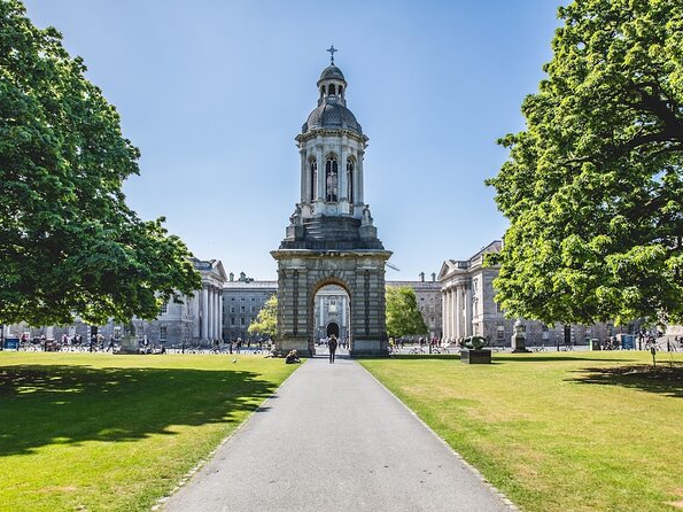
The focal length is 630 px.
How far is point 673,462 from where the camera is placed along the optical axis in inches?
369

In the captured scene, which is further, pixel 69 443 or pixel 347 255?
pixel 347 255

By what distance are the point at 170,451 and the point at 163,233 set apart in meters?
17.6

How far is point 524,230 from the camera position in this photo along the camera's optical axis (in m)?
22.7

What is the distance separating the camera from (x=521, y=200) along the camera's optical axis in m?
24.4

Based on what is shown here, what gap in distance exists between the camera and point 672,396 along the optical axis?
58.0 feet

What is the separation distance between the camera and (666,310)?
63.7 ft

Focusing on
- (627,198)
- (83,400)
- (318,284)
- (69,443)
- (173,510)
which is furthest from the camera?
(318,284)

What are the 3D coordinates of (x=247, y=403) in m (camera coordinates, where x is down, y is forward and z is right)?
(3.89, 16.52, -2.49)

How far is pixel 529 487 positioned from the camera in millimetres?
7883

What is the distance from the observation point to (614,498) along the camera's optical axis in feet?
24.3

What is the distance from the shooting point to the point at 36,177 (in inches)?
773

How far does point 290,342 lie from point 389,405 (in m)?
31.7

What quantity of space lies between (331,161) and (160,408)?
127ft

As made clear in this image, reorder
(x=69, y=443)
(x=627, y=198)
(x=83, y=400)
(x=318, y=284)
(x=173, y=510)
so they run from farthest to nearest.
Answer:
1. (x=318, y=284)
2. (x=627, y=198)
3. (x=83, y=400)
4. (x=69, y=443)
5. (x=173, y=510)

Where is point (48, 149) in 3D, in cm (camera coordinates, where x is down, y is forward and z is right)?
(-335, 1968, -925)

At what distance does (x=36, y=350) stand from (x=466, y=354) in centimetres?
5088

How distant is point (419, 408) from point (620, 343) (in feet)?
201

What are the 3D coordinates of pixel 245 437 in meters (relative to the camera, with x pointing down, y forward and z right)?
(3.28, 11.27, -1.74)

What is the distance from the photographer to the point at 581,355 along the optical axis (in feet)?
157

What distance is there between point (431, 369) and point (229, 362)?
14560 mm

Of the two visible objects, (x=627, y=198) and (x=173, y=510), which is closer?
(x=173, y=510)
